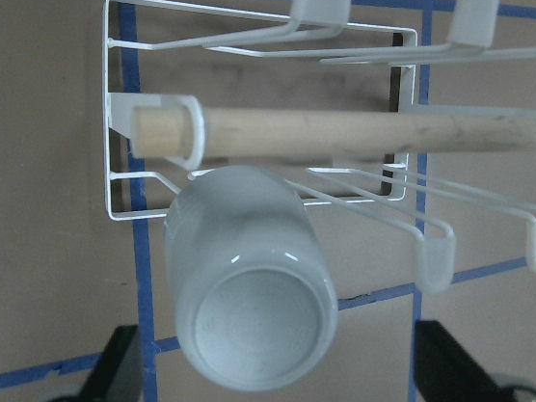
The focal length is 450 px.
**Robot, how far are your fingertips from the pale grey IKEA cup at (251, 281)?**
approximately 1.0 inches

